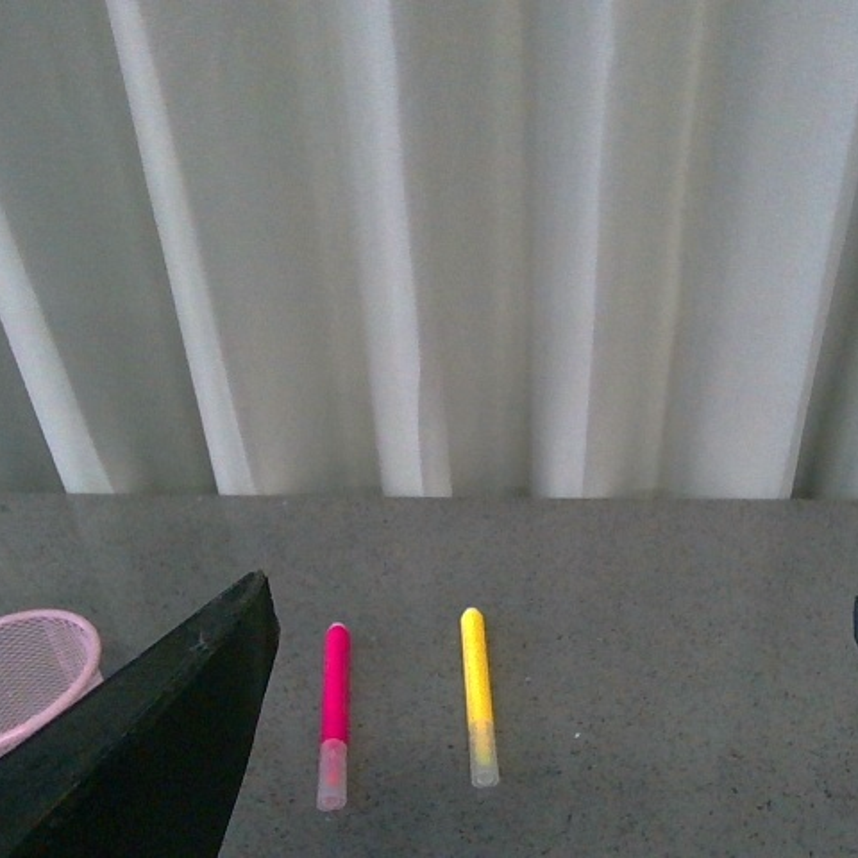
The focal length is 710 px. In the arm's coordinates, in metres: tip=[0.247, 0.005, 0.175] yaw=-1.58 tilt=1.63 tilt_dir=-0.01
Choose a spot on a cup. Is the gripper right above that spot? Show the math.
Cup: pixel (6, 689)
Going straight down, the gripper lands: below the picture
Offset right in the picture ~ -0.285 m
Offset up in the picture ~ 0.201 m
Picture right, in the arm's axes = (cos(yaw), sin(yaw)) = (cos(-1.58), sin(-1.58)) = (-0.009, -1.000)
Picture up, in the arm's axes = (-sin(yaw), cos(yaw)) = (1.000, -0.009)
Move = offset right * picture right + offset up * picture up = -0.285 * (-0.009, -1.000) + 0.201 * (1.000, -0.009) = (0.204, 0.283) m
Target = tip + move = (0.247, 0.005) + (0.204, 0.283) = (0.451, 0.288) m
Distance to move = sqrt(0.204**2 + 0.283**2) = 0.349 m
Lined up (within 0.02 m)? 0.349 >= 0.02, so no
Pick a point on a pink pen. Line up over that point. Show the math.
Pink pen: pixel (335, 706)
Going straight down, the gripper lands: below the picture
Offset right in the picture ~ -0.116 m
Offset up in the picture ~ 0.230 m
Picture right, in the arm's axes = (cos(yaw), sin(yaw)) = (cos(-1.58), sin(-1.58)) = (-0.009, -1.000)
Picture up, in the arm's axes = (-sin(yaw), cos(yaw)) = (1.000, -0.009)
Move = offset right * picture right + offset up * picture up = -0.116 * (-0.009, -1.000) + 0.230 * (1.000, -0.009) = (0.231, 0.114) m
Target = tip + move = (0.247, 0.005) + (0.231, 0.114) = (0.478, 0.119) m
Distance to move = sqrt(0.231**2 + 0.114**2) = 0.258 m
Lined up to begin with (within 0.02 m)? 0.258 >= 0.02, so no
